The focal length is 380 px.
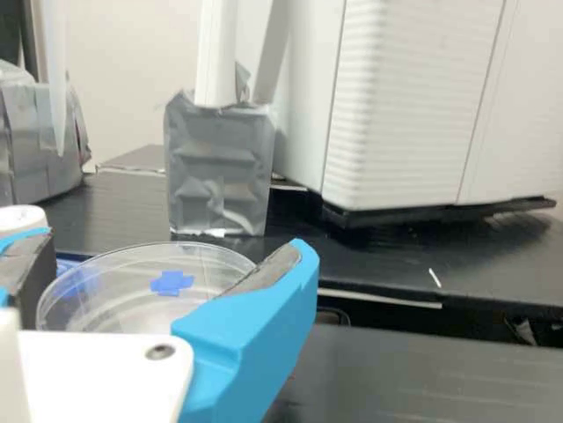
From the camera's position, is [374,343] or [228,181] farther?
[228,181]

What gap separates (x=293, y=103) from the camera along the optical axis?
1.251 ft

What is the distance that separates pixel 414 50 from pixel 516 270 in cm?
19.8

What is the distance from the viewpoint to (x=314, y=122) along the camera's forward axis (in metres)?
0.35

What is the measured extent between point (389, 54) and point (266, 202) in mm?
156

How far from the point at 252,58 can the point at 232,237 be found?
227mm

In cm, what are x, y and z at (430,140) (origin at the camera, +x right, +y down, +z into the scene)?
(12.4, -6.0, 33.0)

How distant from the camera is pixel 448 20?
0.979 feet

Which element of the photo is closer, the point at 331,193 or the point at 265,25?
the point at 331,193

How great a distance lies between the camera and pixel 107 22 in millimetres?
975

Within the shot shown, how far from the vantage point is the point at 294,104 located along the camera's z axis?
0.38 m

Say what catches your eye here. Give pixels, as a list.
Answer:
- clear round lid (122, 308)

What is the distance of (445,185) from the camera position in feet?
1.17

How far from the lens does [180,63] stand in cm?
98.3

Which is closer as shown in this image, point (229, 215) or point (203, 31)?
point (203, 31)

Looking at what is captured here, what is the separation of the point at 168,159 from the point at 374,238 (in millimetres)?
204

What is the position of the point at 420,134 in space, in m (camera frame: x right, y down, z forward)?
(0.114, -0.064, 0.323)

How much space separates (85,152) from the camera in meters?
0.51
